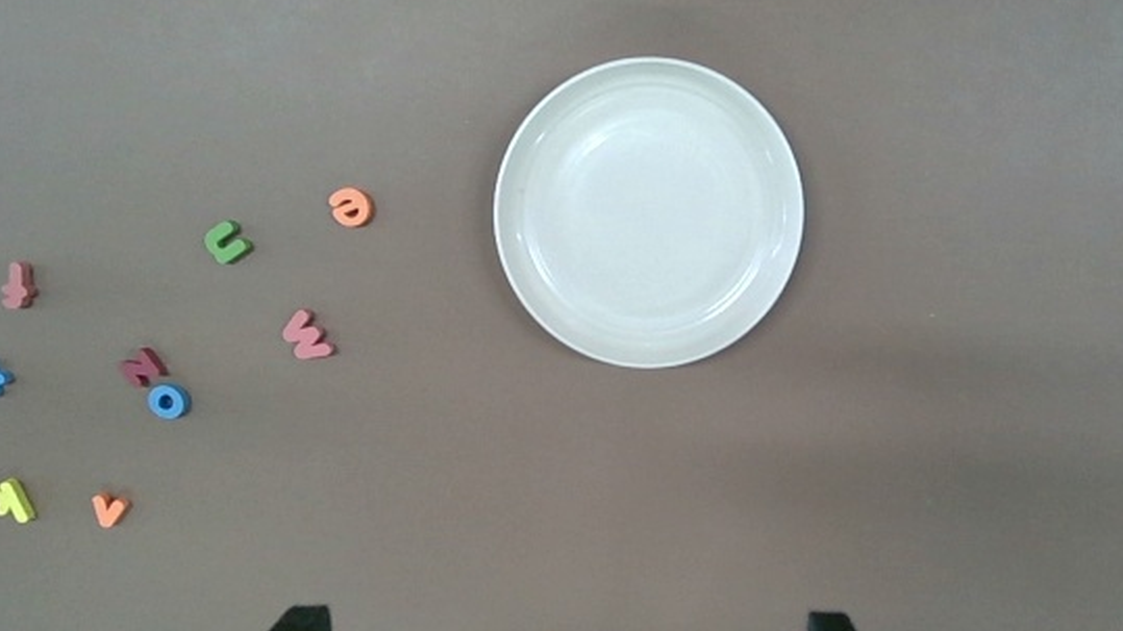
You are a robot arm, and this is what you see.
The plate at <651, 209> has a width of 19.9 cm.
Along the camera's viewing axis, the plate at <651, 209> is 53.6 cm out.
